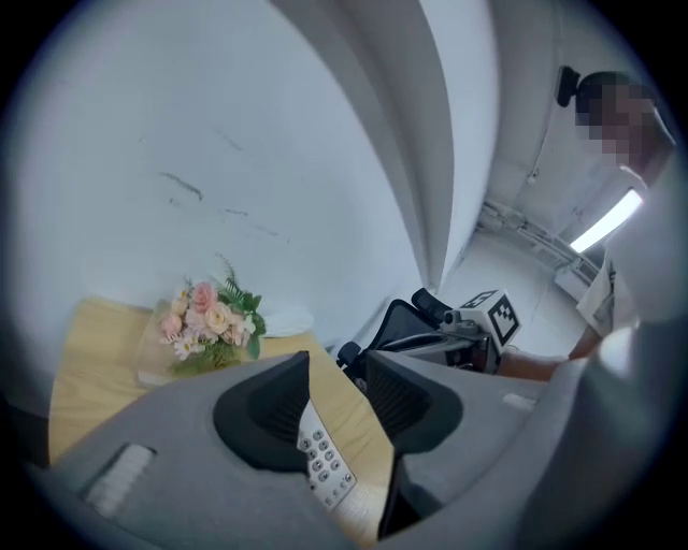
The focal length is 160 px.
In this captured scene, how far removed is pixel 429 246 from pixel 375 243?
0.788 metres

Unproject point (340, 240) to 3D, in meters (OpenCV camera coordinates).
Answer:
(-0.009, -0.104, 0.498)

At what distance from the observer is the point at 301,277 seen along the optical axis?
46.3 centimetres

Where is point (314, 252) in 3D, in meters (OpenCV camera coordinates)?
(-0.081, -0.058, 0.451)

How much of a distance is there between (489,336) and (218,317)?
0.356 metres

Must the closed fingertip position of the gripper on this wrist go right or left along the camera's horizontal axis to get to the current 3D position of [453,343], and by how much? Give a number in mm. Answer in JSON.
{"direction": "right", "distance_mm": 135}

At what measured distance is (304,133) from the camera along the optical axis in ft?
0.870

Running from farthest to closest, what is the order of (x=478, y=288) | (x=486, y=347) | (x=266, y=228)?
(x=478, y=288) > (x=266, y=228) > (x=486, y=347)

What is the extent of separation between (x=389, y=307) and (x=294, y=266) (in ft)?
2.742

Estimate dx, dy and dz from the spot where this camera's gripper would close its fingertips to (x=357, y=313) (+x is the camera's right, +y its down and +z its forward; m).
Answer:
(0.071, 0.167, 0.771)

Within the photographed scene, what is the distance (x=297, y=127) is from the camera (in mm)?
249

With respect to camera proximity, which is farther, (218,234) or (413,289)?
(413,289)

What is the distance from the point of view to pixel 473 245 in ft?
8.446

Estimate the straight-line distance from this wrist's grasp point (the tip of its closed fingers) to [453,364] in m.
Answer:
0.149

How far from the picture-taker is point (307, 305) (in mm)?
548

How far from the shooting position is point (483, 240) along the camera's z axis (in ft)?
8.134

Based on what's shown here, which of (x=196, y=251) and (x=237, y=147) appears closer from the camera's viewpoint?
(x=237, y=147)

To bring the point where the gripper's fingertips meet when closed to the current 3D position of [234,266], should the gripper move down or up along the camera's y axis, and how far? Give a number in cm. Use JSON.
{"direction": "up", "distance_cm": 6.7}

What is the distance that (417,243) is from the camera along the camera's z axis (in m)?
1.025

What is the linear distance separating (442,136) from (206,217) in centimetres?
63.8

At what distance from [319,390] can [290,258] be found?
0.345 m

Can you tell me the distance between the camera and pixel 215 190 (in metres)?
0.219

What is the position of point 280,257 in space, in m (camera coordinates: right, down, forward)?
(-0.154, -0.040, 0.381)

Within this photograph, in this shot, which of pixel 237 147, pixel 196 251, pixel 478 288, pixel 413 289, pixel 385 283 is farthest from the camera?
pixel 478 288

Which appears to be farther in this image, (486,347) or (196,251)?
(196,251)

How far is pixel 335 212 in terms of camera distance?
43.1 centimetres

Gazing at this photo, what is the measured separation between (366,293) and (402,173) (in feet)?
1.900
